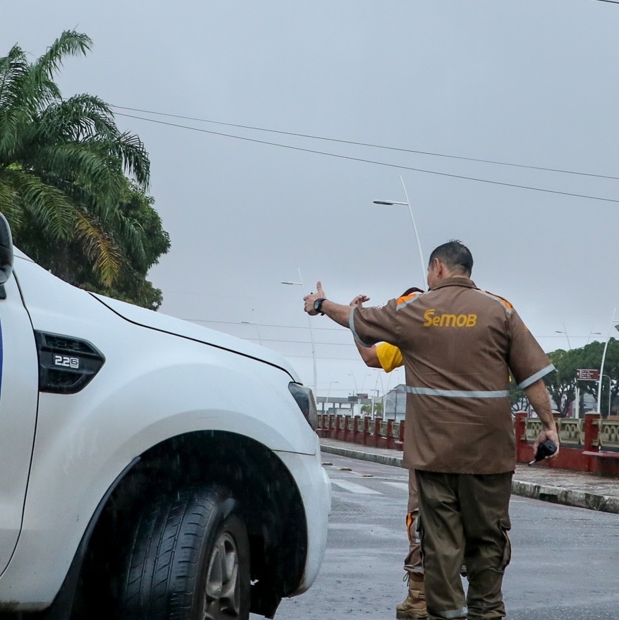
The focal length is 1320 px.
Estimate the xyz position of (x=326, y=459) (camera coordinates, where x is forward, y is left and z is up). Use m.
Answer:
(37.69, -0.47, -4.23)

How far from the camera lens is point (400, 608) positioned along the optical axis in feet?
22.2

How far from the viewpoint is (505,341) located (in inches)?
232

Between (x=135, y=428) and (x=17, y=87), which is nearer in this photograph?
(x=135, y=428)

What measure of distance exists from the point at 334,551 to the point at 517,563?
4.59ft

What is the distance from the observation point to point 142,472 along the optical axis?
161 inches

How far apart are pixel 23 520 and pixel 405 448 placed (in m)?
2.60

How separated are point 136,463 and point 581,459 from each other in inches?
892

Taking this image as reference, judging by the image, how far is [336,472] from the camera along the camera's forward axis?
24.5 m

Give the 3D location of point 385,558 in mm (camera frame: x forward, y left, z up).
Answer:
(9527, -540, -1774)

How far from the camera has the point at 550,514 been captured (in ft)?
49.4

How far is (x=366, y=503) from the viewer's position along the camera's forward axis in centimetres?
1537

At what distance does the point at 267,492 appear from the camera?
451cm

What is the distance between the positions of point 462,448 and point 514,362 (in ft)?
1.62

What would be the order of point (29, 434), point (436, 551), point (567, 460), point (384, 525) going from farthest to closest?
point (567, 460) → point (384, 525) → point (436, 551) → point (29, 434)

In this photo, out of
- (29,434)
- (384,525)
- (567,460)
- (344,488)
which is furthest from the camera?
(567,460)

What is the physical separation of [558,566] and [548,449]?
3.47 meters

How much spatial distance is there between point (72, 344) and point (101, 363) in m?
0.11

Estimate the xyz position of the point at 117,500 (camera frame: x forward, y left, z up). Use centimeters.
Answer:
(399, 58, -57)

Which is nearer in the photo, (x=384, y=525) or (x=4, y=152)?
(x=384, y=525)

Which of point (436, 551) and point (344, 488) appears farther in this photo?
point (344, 488)

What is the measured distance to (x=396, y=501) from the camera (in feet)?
52.3

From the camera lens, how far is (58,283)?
3.99 metres
